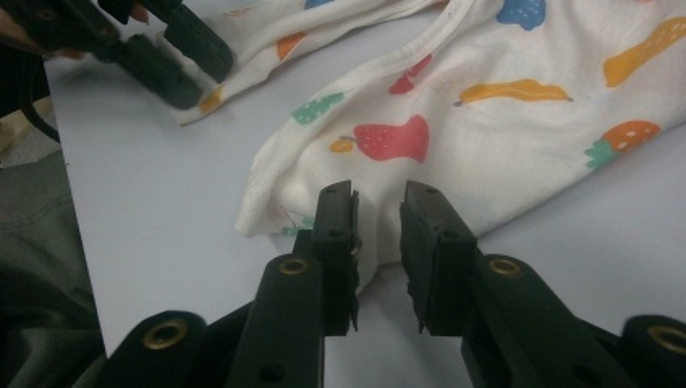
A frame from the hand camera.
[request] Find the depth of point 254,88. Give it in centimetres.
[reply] 21.0 centimetres from the camera.
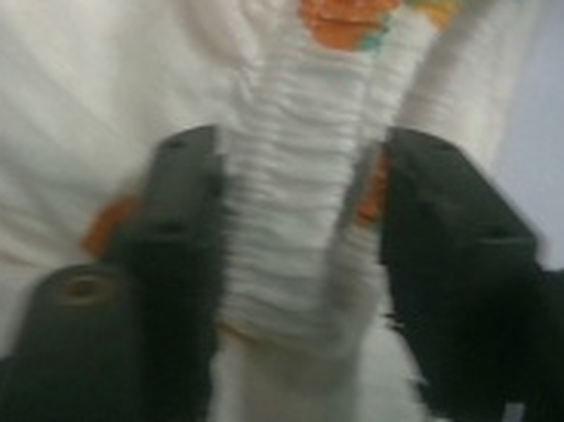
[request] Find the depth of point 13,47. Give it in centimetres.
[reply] 9.2 centimetres from the camera.
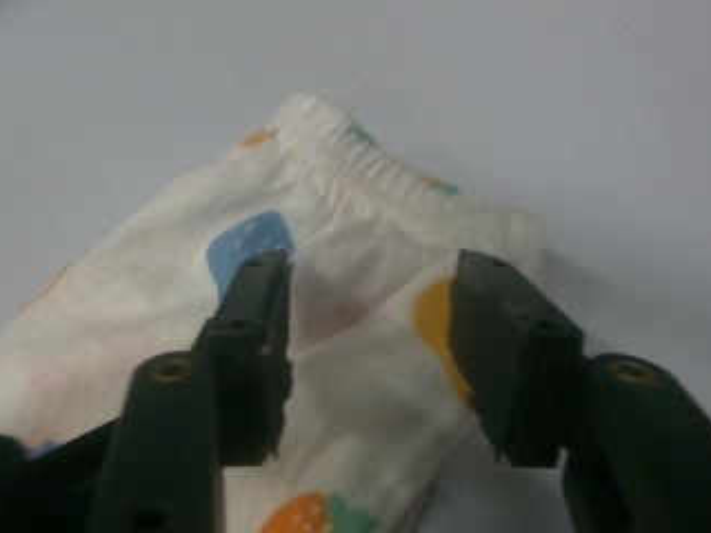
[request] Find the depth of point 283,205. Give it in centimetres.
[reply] 13.4 centimetres from the camera.
